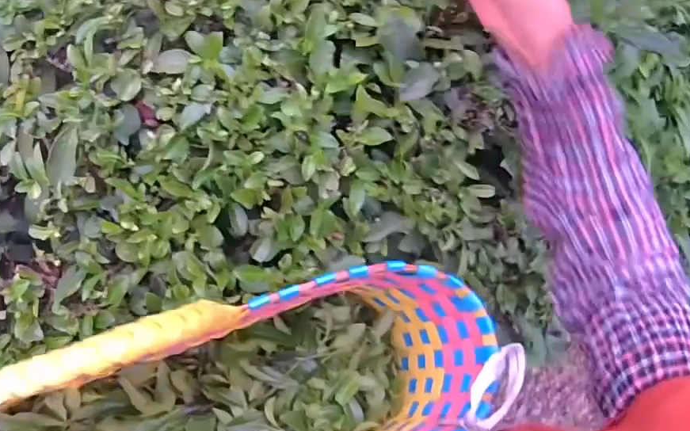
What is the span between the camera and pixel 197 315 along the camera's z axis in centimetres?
21.1

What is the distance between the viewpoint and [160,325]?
18.8 centimetres

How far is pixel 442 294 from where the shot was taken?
1.252 feet

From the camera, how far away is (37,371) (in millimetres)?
152

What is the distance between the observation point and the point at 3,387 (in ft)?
0.481

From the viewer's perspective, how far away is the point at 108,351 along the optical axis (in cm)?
16.7
